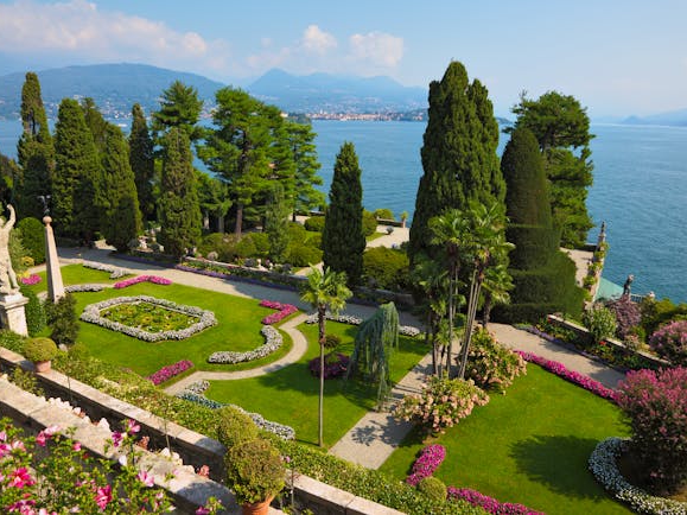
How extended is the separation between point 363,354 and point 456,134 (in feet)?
42.2

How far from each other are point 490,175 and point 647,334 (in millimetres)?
13386

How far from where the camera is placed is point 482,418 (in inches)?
737

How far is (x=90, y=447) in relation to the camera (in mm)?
10537

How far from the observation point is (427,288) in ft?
61.9

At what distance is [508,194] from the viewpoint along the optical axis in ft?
87.6

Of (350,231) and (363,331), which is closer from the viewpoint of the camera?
(363,331)

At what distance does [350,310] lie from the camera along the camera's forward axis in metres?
29.7

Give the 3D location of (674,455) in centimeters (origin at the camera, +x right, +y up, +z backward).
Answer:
(998, -595, -1364)

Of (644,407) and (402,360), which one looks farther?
(402,360)

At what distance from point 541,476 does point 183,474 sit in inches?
472

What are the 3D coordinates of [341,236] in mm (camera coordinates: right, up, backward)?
(-140, 1352, -29947)

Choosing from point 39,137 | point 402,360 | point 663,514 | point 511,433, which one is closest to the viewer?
point 663,514

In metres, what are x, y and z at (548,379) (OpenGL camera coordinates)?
(9.79, -5.80, -21.72)

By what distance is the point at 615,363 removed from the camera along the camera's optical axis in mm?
22811

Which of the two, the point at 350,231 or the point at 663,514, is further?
the point at 350,231

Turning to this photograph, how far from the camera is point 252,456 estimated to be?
30.2 ft

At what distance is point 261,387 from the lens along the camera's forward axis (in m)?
20.8

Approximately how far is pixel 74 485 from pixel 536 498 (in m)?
13.3

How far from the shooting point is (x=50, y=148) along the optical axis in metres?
45.0

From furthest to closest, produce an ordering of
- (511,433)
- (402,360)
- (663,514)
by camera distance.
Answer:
1. (402,360)
2. (511,433)
3. (663,514)

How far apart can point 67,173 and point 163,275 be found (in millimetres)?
13889

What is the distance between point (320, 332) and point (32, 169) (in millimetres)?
38065
